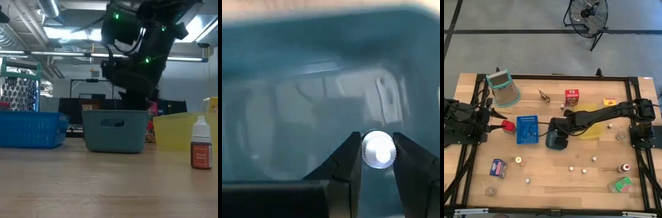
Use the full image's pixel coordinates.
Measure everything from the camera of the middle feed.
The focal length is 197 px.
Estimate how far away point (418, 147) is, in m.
0.084
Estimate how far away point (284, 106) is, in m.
0.134
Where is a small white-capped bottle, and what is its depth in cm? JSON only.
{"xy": [377, 150], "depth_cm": 9.1}
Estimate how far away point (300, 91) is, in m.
0.135
